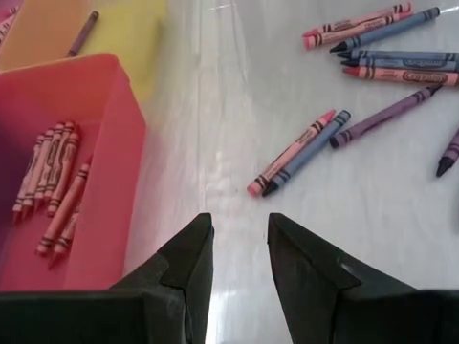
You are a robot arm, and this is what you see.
The pink crayon at pixel (x=256, y=186) appears at a camera distance of 22.1 cm.
To aim the arm at the purple crayon at pixel (x=394, y=111), jog it 12.5 cm to the right and 2.3 cm up.
Seen from the wrist camera, the pink crayon at pixel (x=256, y=186) is offset from the fingertips by 2.2 cm to the right.
From the viewpoint of this photo, the purple crayon at pixel (x=394, y=111) is 22.7 cm away.
